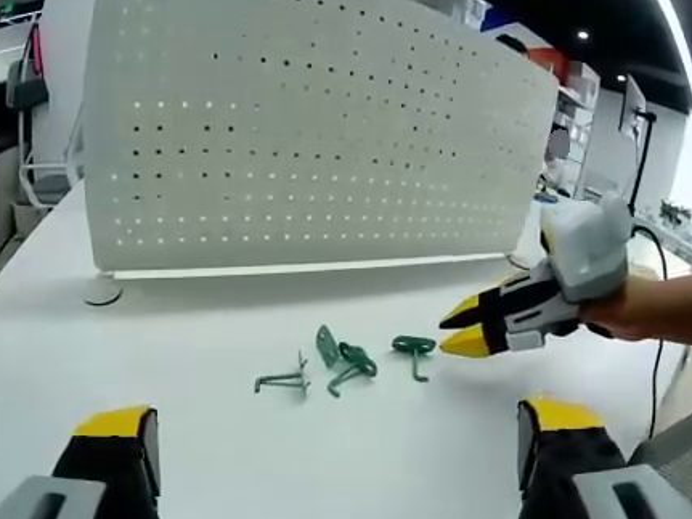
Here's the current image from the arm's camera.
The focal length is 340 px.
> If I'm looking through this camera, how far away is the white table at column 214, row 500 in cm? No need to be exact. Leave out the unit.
16
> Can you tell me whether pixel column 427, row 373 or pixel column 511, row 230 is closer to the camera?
pixel column 427, row 373
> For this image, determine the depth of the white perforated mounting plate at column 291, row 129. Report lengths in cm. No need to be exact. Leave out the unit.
35
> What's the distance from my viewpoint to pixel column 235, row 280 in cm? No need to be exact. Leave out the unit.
40
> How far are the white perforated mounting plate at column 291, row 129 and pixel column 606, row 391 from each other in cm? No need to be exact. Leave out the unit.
49
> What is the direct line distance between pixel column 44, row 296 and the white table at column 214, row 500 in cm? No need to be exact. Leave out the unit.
31
